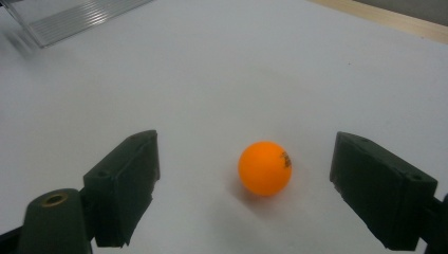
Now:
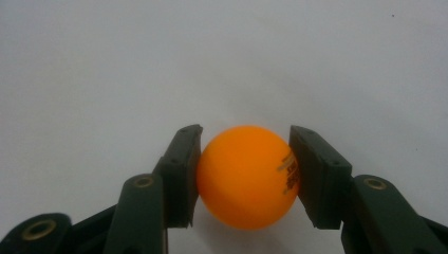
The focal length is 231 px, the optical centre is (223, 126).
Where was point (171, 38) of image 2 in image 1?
[202, 83]
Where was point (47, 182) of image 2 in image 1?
hidden
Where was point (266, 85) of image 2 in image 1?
[268, 108]
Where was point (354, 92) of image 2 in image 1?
[327, 110]
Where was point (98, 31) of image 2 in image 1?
[152, 81]
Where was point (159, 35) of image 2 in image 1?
[193, 82]
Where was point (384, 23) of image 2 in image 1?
[344, 67]
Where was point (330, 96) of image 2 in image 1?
[311, 113]
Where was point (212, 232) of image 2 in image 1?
[240, 197]
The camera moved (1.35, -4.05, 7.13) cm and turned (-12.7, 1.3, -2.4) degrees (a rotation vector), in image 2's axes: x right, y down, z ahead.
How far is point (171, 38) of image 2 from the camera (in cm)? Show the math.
In image 1: (202, 83)
Lens distortion: small
Corrected for the turn = (202, 83) rotated by (12.7, -1.3, 2.4) degrees = (198, 26)
Disparity in x = 198 - 171 = 27 px
Pixels from centre = 198 - 223 = -25 px
Depth = (focal length × move right - pixels from centre × move ahead) / disparity = (231 × 1.35 - (-25) × 7.13) / 27 = (311.85 - (-178.25)) / 27 = 490.1 / 27 = 18.2 cm
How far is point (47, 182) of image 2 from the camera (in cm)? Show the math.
In image 1: hidden, so can't triangulate
Depth by eye ≈ 13.5 cm
